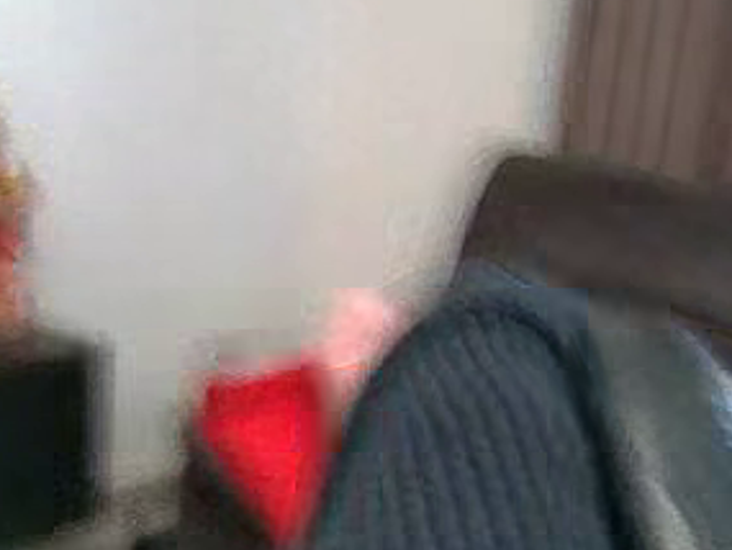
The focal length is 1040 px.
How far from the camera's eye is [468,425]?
0.225 ft

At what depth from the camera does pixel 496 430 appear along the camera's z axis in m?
0.07

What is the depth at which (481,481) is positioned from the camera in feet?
0.21

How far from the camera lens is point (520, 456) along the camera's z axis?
67 mm

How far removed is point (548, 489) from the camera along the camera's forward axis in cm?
6.5

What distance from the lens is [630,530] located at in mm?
66

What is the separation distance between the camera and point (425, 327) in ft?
0.26

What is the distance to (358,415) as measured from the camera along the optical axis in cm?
7.8
